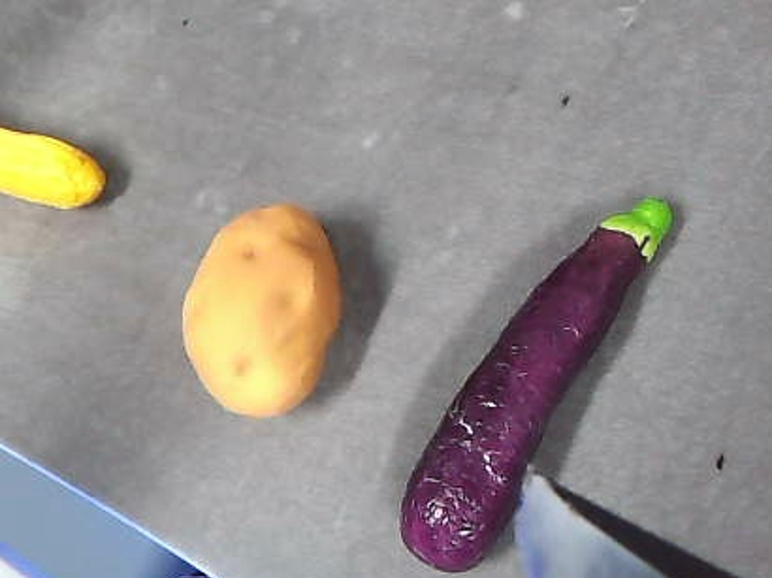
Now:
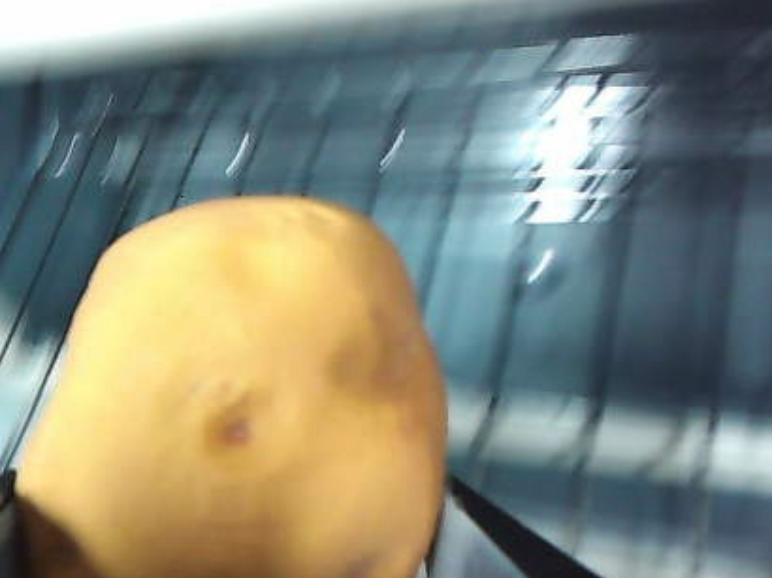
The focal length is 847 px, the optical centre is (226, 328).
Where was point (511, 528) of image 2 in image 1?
on the gripper
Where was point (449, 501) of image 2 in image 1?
on the gripper
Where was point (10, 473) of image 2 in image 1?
on the gripper
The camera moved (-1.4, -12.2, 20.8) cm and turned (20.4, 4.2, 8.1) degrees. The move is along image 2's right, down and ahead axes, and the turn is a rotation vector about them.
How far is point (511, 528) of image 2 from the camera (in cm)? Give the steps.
In image 1: it moves with the camera, so can't triangulate
Depth ~ 11.2 cm
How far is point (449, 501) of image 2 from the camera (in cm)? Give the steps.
In image 1: it moves with the camera, so can't triangulate
Depth ~ 11.9 cm
